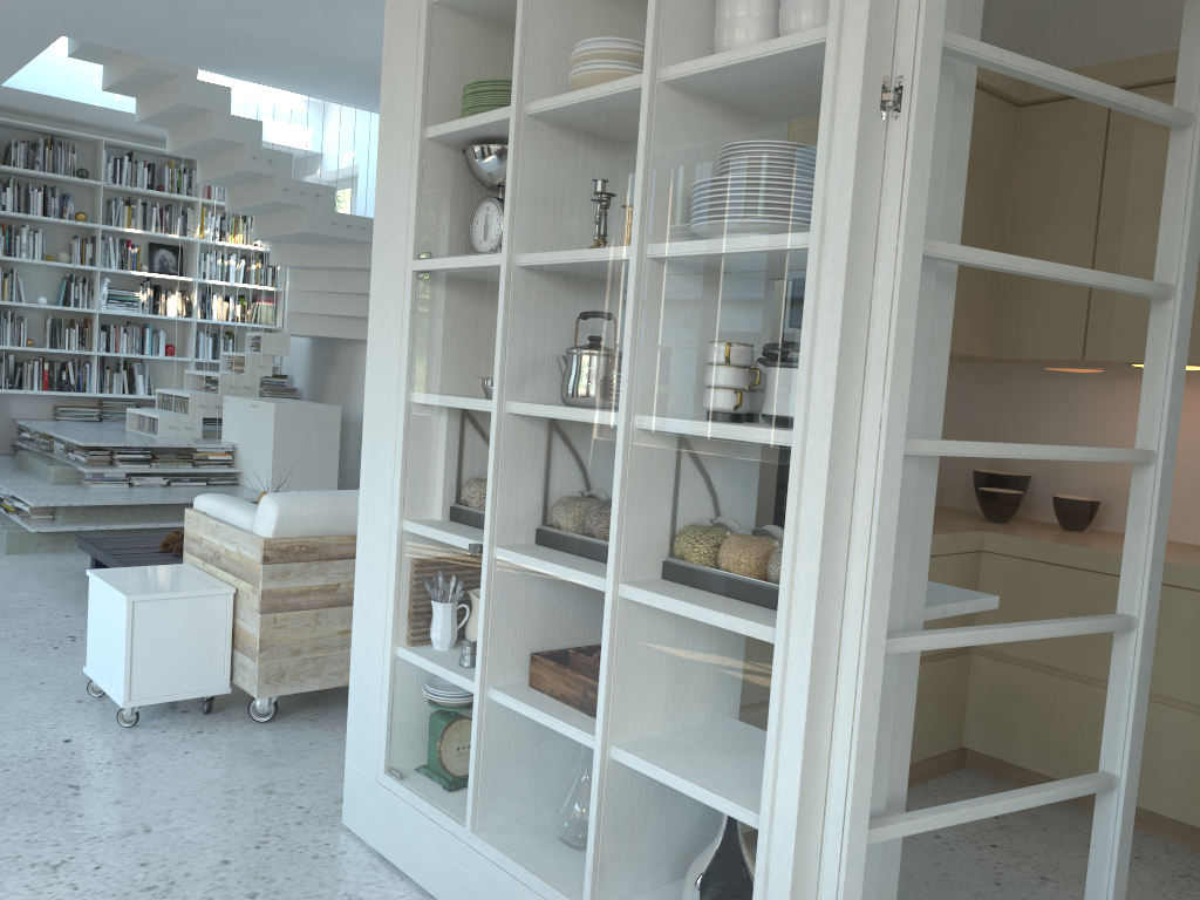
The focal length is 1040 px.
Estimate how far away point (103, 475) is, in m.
7.393
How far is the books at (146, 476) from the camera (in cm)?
759.9
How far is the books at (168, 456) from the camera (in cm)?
780.1
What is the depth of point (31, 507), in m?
6.778
